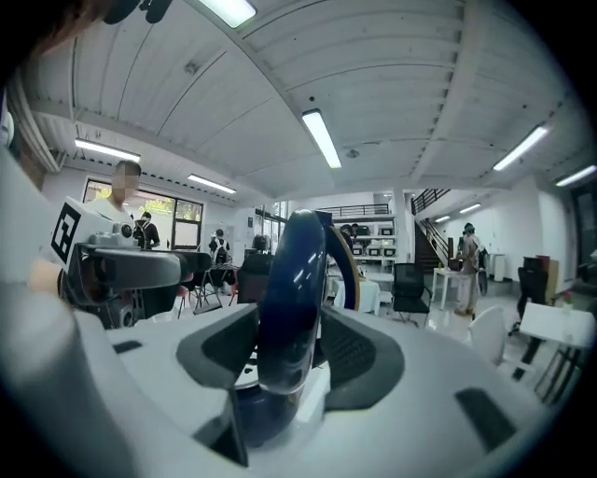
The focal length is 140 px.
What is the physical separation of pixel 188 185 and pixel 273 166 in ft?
8.69

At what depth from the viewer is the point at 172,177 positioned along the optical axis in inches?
110.93

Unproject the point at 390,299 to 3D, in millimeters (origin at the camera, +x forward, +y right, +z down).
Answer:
(2395, 2069, 1237)

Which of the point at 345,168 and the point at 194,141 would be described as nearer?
the point at 194,141

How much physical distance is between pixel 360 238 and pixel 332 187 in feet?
5.21

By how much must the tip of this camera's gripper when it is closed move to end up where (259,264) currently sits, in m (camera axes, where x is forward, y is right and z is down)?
(1.066, -0.247, 0.166)

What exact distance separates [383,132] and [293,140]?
1382 mm

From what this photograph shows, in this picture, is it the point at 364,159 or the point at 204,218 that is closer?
the point at 364,159

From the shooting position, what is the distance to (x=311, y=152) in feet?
7.32

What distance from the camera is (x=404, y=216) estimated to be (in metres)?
2.59

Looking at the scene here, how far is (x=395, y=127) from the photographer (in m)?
1.39

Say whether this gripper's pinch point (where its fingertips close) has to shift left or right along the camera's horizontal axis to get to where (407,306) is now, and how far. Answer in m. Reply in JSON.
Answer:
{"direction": "right", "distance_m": 1.557}

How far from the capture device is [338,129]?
5.415 feet

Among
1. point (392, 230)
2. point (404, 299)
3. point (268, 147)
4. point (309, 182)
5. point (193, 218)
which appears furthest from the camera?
point (193, 218)

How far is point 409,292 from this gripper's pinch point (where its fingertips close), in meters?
2.46

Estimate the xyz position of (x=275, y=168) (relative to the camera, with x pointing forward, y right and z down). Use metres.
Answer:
(2.809, -0.298, -1.506)

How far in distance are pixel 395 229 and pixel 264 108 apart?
3087 millimetres

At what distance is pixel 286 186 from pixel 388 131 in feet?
8.75

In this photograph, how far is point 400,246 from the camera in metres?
2.55

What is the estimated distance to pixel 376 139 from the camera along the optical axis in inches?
67.62

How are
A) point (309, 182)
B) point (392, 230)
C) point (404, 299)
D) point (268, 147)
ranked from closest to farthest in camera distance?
point (404, 299), point (268, 147), point (392, 230), point (309, 182)

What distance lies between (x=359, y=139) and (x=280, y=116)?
125.4 cm

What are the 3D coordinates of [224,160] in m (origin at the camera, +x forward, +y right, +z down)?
(2.411, -1.282, -1.553)

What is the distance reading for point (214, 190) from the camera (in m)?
3.93

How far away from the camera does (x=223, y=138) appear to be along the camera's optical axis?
182.1 centimetres

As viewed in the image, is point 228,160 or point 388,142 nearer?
point 388,142

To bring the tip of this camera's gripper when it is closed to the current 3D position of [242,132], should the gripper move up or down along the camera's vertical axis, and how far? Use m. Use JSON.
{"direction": "up", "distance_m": 1.637}
